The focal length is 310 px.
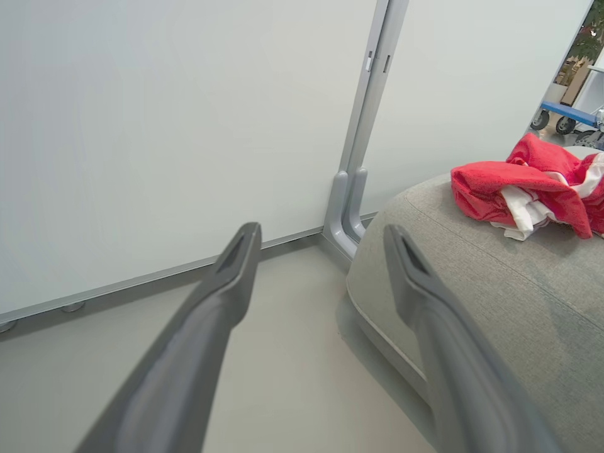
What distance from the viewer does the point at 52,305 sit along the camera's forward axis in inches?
18.86

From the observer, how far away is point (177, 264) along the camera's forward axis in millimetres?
575

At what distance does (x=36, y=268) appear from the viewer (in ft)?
1.422

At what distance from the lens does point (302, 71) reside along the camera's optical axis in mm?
501

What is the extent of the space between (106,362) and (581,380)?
61.2cm

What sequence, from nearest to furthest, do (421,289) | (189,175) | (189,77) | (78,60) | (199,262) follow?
(421,289)
(78,60)
(189,77)
(189,175)
(199,262)

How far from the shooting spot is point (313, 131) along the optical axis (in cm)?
58.3

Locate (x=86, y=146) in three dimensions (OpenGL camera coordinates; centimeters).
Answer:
(-26.9, 10.0, -38.7)

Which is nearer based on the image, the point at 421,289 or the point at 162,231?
the point at 421,289

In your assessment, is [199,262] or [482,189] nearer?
[482,189]

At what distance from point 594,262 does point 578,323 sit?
82mm

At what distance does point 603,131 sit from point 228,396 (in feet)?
8.629

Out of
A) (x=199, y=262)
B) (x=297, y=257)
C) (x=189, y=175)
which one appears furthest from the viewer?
(x=297, y=257)

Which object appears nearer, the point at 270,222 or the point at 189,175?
the point at 189,175

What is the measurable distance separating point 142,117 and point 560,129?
3.472m

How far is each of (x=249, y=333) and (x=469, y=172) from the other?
0.442 metres

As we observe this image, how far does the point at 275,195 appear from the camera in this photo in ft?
2.035

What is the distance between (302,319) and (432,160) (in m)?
0.596

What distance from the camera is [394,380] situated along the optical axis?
53.4 centimetres

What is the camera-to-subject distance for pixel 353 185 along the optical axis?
72.9 cm

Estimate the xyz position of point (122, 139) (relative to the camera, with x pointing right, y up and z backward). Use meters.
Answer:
(-0.235, 0.114, -0.406)

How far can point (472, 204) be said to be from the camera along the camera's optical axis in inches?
14.79

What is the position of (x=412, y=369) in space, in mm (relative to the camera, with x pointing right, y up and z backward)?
(162, -209, -451)
